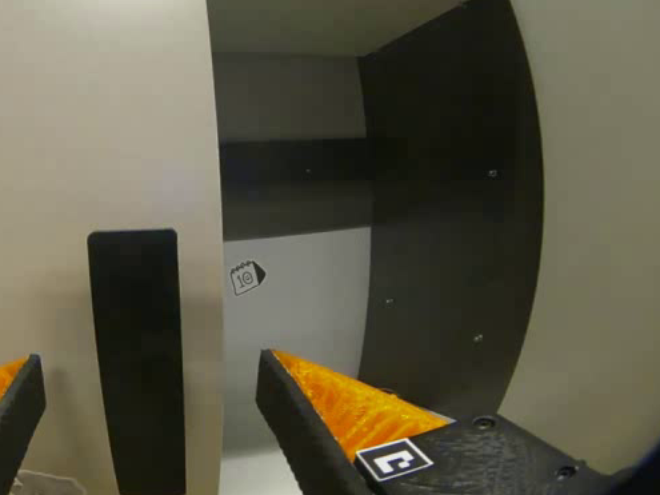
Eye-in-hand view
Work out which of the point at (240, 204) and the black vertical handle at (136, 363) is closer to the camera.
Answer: black vertical handle at (136, 363)
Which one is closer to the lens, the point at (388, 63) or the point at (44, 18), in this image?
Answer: point at (44, 18)
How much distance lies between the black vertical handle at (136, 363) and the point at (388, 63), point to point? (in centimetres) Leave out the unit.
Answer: 42.0
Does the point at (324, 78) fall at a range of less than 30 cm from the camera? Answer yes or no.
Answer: No.
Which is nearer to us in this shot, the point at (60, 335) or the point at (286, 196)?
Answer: point at (60, 335)
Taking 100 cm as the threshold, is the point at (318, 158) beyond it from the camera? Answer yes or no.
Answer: No.
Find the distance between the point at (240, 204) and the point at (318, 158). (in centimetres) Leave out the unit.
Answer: 11.0
